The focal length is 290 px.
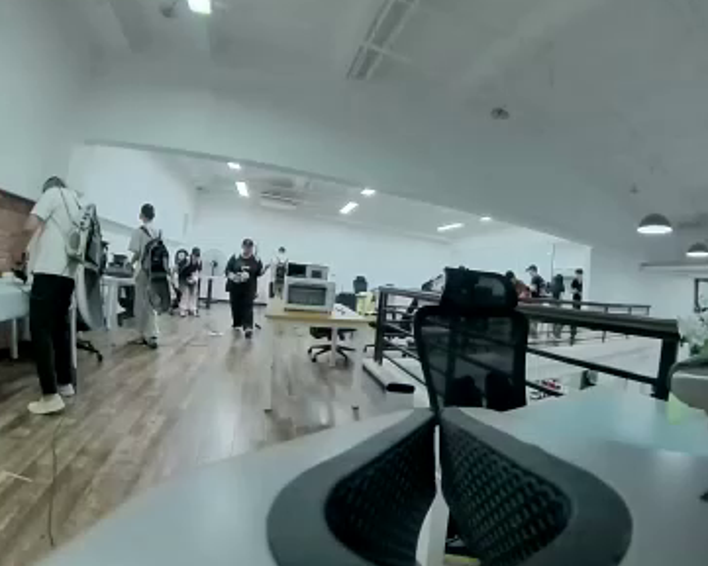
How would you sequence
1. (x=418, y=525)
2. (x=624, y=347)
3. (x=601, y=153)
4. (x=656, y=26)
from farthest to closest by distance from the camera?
1. (x=624, y=347)
2. (x=601, y=153)
3. (x=656, y=26)
4. (x=418, y=525)

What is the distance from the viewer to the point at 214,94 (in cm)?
271.0

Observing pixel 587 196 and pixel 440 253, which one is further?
pixel 440 253

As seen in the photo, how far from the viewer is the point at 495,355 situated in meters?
1.015

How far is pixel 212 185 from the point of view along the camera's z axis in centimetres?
504.1

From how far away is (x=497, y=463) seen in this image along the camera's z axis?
7.0 centimetres

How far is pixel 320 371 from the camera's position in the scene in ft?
10.832

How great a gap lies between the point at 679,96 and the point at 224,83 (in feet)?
16.072

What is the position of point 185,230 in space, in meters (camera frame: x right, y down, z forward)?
(-2.977, -0.878, 5.057)

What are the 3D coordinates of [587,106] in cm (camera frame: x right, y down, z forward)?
(257.6, -207.3, 236.6)

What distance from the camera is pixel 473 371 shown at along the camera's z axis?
97.5cm

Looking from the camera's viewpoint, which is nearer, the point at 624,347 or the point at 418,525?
the point at 418,525

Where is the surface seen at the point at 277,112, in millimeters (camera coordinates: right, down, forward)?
(-863, -1744, 2870)

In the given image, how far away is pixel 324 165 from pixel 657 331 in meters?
3.100

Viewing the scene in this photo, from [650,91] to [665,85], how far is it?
0.622 feet

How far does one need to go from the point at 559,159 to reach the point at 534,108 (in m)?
1.196

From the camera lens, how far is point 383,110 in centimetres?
306.5

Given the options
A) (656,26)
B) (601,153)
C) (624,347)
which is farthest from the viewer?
(624,347)

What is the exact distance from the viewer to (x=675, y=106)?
170.6 cm

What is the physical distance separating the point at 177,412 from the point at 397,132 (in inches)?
133.48

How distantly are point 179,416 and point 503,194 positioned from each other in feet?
13.694

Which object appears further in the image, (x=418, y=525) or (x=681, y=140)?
(x=681, y=140)

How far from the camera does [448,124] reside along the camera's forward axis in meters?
3.191
